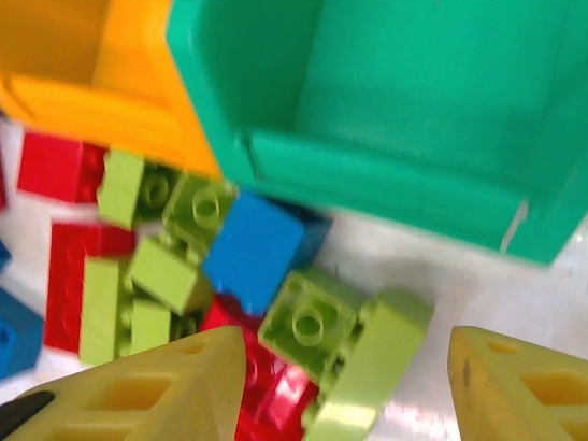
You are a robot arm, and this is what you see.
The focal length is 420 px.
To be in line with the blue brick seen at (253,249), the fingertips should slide 0.036 meters left.
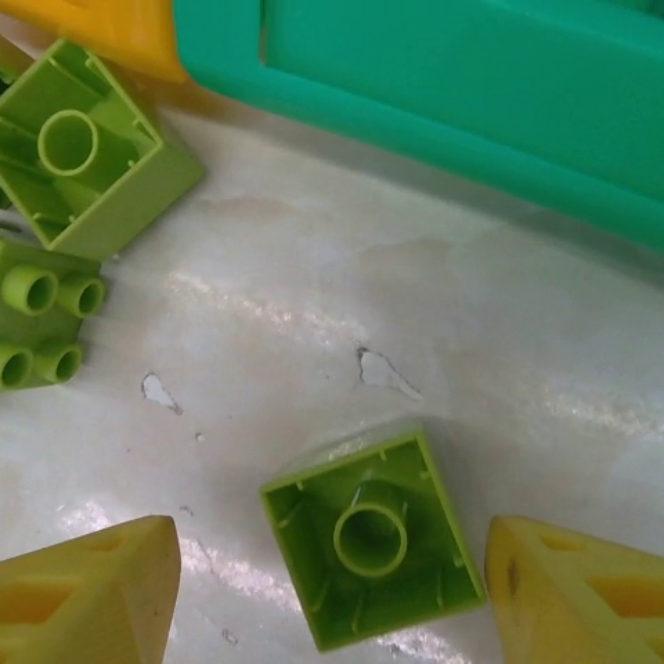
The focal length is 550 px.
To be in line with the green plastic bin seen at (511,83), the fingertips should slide 0.024 meters right.
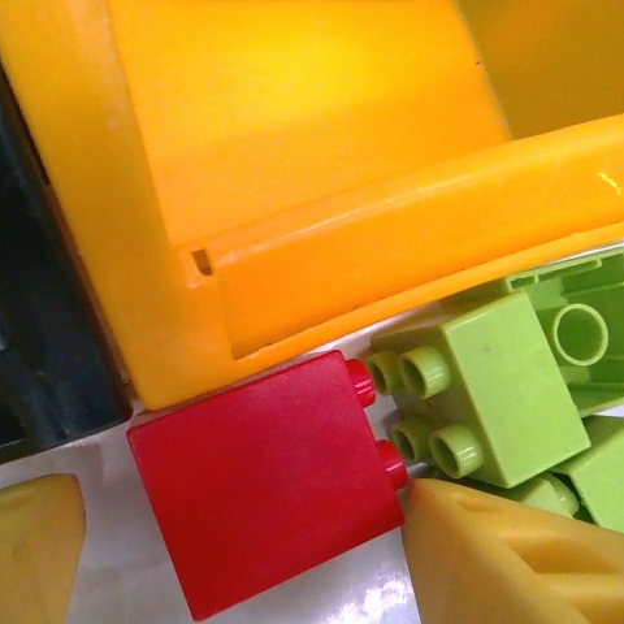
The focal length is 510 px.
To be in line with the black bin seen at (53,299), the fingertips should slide 0.023 meters left.
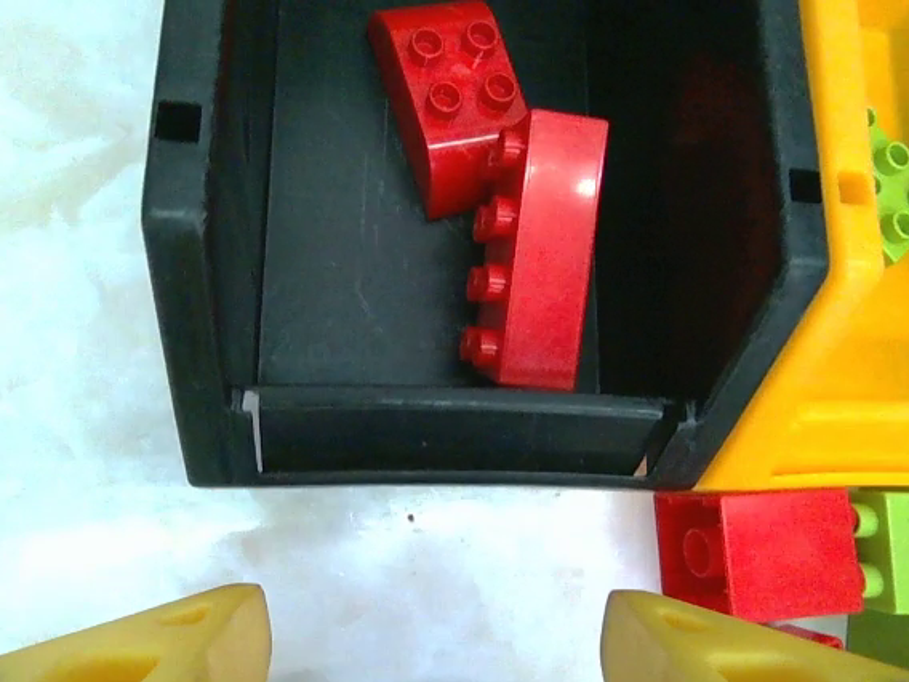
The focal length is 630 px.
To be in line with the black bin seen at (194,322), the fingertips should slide 0.042 meters left.
